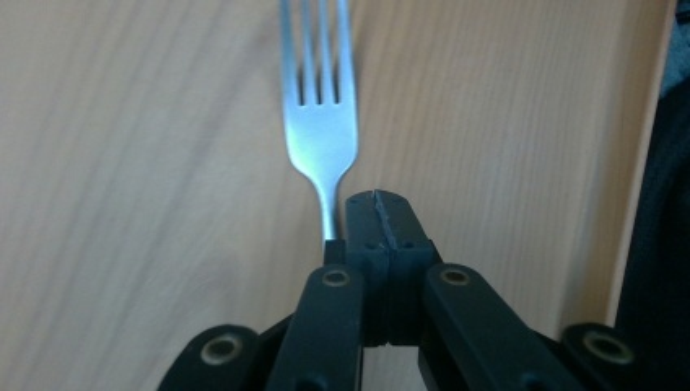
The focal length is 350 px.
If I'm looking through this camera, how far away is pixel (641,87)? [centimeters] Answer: 12.9cm
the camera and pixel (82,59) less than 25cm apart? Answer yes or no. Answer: yes
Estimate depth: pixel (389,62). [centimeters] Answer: 12.7cm
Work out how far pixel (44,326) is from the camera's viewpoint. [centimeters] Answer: 11.1cm
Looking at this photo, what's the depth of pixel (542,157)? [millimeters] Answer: 127mm
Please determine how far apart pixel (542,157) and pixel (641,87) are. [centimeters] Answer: 4.6cm
